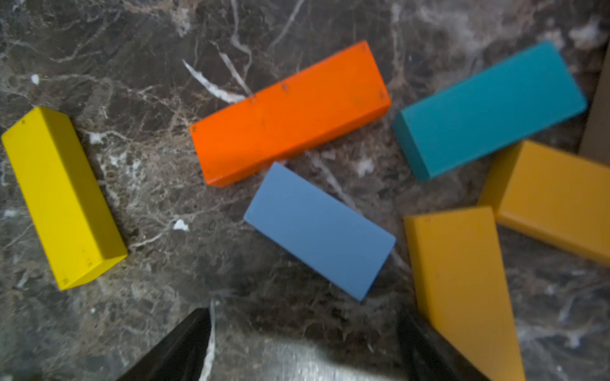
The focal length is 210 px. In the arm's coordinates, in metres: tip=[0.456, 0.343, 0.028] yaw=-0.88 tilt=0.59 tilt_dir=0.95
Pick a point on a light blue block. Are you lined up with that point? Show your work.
Light blue block: pixel (344, 246)
Spot straight below the gripper: (306, 309)
Gap right in the picture ≈ 0.018 m
Gap up in the picture ≈ 0.030 m
Picture right, in the arm's axes = (cos(yaw), sin(yaw)) = (cos(-0.88), sin(-0.88)) = (0.637, -0.771)
Picture up, in the arm's axes = (-sin(yaw), cos(yaw)) = (0.771, 0.637)
Move = gap right × picture right + gap up × picture up = 0.018 × (0.637, -0.771) + 0.030 × (0.771, 0.637) = (0.035, 0.005) m
New position = tip + move = (0.456, 0.343) + (0.035, 0.005) = (0.491, 0.348) m
Distance to move = √(0.035² + 0.005²) = 0.035 m
Lined up (within 0.02 m)? 0.035 ≥ 0.02, so no
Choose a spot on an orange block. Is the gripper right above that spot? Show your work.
Orange block: pixel (335, 97)
Spot straight below the gripper: (306, 309)
Gap right in the picture ≈ 0.015 m
Gap up in the picture ≈ 0.090 m
Picture right, in the arm's axes = (cos(yaw), sin(yaw)) = (cos(-0.88), sin(-0.88)) = (0.637, -0.771)
Picture up, in the arm's axes = (-sin(yaw), cos(yaw)) = (0.771, 0.637)
Move = gap right × picture right + gap up × picture up = 0.015 × (0.637, -0.771) + 0.090 × (0.771, 0.637) = (0.079, 0.046) m
New position = tip + move = (0.456, 0.343) + (0.079, 0.046) = (0.535, 0.389) m
Distance to move = √(0.079² + 0.046²) = 0.091 m
Lined up (within 0.02 m)? 0.091 ≥ 0.02, so no
